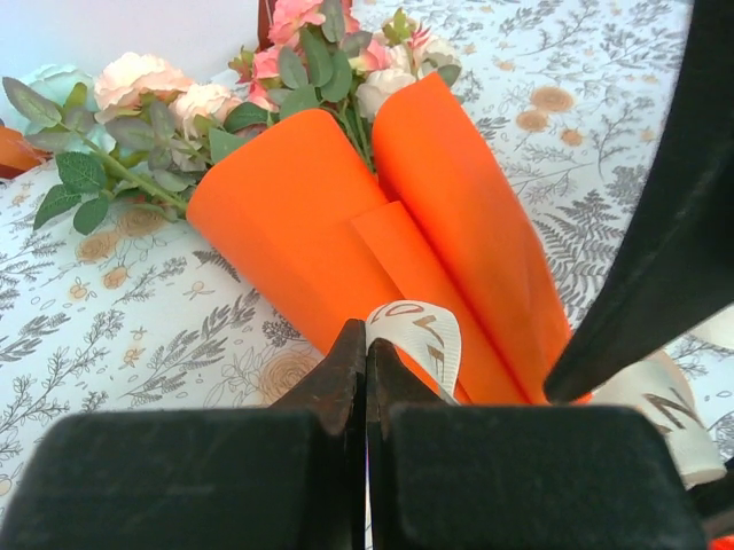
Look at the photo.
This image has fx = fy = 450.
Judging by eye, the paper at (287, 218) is 25.0 centimetres from the camera.
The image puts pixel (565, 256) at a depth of 33.1 centimetres.
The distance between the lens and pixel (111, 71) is 32.6 centimetres.
